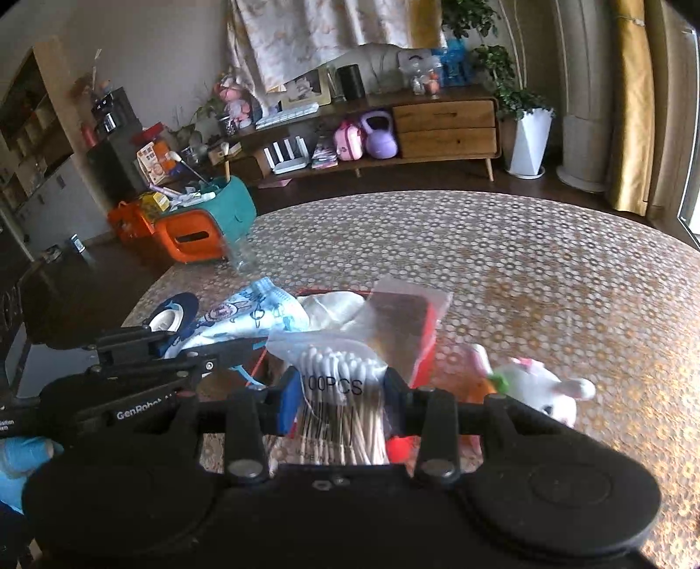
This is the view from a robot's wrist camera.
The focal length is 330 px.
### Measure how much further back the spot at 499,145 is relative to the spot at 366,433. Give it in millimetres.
1247 mm

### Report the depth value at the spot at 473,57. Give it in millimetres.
1267 mm

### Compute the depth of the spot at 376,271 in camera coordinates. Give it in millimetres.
523 mm

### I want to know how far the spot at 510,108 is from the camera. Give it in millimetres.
1192 mm

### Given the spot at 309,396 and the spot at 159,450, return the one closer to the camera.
The spot at 159,450

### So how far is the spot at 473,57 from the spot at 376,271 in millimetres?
1571 mm

